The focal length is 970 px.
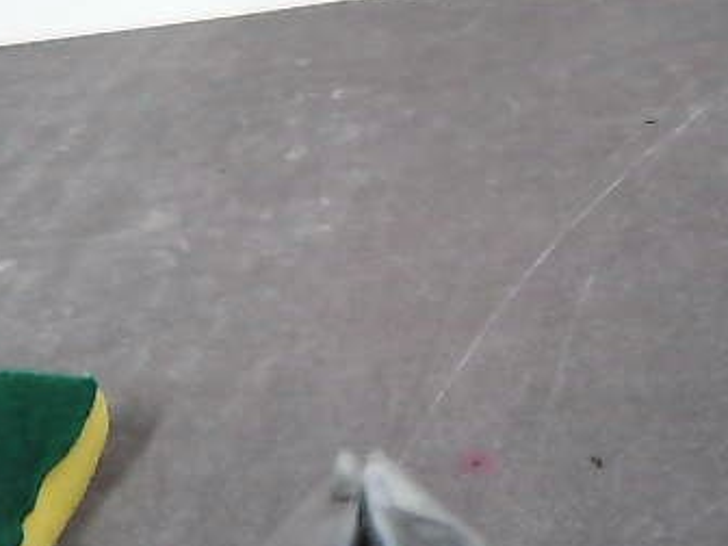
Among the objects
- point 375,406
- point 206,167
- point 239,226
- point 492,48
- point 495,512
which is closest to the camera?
point 495,512

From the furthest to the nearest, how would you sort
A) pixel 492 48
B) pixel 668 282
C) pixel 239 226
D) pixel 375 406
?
pixel 492 48 > pixel 239 226 > pixel 668 282 > pixel 375 406

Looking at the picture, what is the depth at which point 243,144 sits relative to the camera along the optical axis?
55.4 cm

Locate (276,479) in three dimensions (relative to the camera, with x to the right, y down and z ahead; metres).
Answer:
(-0.028, 0.067, 0.315)

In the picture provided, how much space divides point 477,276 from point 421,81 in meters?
0.230

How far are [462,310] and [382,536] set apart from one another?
27.5 cm

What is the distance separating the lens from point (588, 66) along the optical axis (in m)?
0.571

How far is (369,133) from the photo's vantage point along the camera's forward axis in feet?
1.770

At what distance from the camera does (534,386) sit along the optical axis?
1.097 feet

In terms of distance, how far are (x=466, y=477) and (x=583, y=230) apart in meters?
0.153

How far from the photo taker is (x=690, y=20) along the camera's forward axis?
1.998ft

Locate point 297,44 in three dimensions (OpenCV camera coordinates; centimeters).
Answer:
(-4.6, -16.1, 69.1)

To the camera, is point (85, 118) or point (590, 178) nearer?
point (590, 178)

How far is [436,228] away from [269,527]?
0.595ft

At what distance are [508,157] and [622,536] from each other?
0.250 meters

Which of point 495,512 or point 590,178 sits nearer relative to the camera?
point 495,512

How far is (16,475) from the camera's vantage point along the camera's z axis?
11.65 inches

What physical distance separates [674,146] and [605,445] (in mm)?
214

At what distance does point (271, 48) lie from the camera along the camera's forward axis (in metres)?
0.690

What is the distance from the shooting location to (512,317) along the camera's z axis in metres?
0.371

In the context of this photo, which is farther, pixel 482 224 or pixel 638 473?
pixel 482 224

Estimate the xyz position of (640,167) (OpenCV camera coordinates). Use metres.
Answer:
(0.128, -0.049, 0.456)

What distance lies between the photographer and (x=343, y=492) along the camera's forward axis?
119 mm
